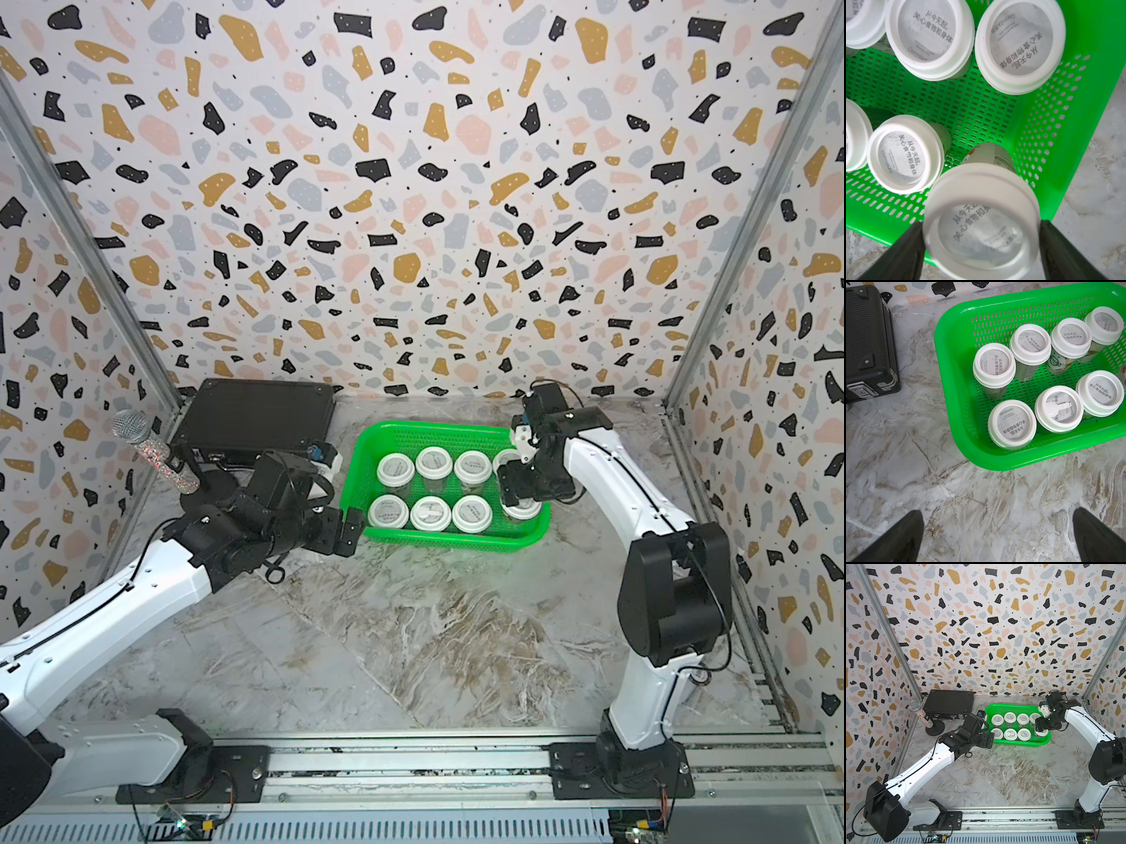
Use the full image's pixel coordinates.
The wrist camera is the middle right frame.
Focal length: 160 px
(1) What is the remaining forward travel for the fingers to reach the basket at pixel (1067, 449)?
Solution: About 10.6 centimeters, forward only.
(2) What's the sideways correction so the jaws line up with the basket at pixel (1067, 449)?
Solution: I'd say 9.0 centimeters right.
